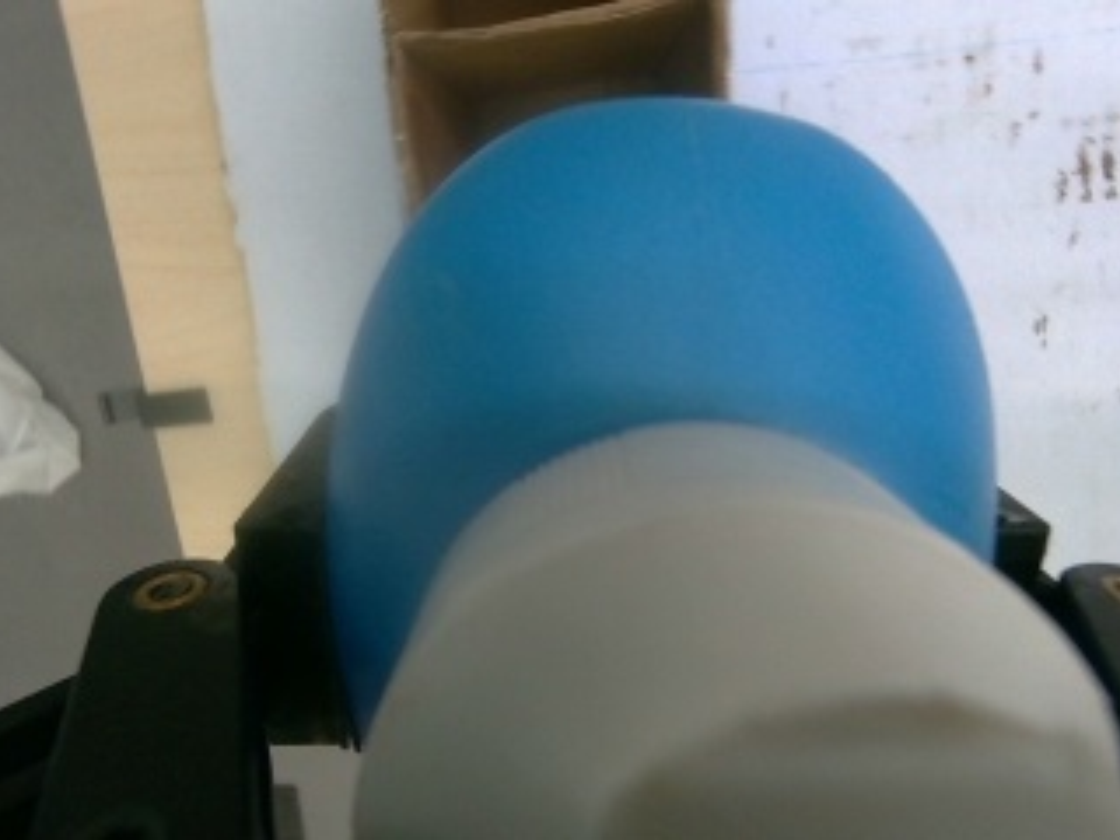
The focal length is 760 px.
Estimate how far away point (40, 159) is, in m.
1.091
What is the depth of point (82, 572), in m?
1.256
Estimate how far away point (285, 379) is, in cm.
43.5
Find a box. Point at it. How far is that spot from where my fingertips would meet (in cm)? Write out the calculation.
Where the fingertips would meet: pixel (594, 471), depth ≈ 11.4 cm
Box: pixel (495, 43), depth ≈ 23.2 cm
Ahead = object depth − fingertip depth = 23.2 − 11.4 = 11.8 cm
Right of the fingertips ≈ -2.0 cm
Down from the fingertips ≈ -12.3 cm
Distance = √(ahead² + right² + down²) = √(11.8² + (-2.0)² + (-12.3)²) = 17.2 cm
